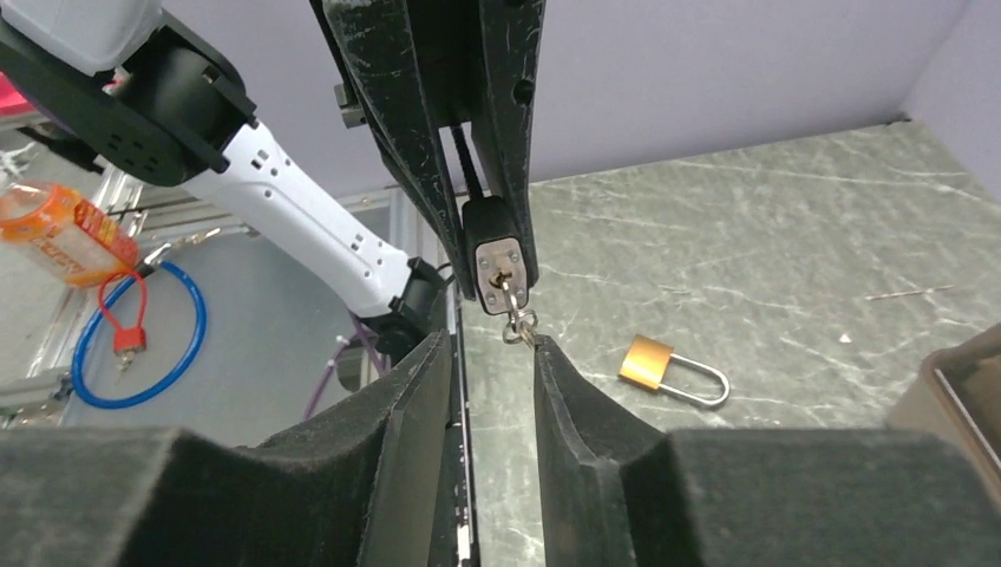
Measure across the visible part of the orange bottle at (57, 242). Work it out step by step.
Real size: about 10.5 cm
Edges: (42, 266), (86, 200)
Size in the image = sqrt((86 - 42)^2 + (266 - 200)^2) = 79 px
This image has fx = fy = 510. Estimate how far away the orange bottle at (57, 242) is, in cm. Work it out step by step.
Distance from the camera = focal length * real size / size in the image = 510 * 10.5 / 79 = 67.8 cm
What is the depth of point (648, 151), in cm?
78.9
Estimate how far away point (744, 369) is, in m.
0.57
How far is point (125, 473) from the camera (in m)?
0.03
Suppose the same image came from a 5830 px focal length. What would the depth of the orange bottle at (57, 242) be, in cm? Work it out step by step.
Distance from the camera = focal length * real size / size in the image = 5830 * 10.5 / 79 = 774.9 cm
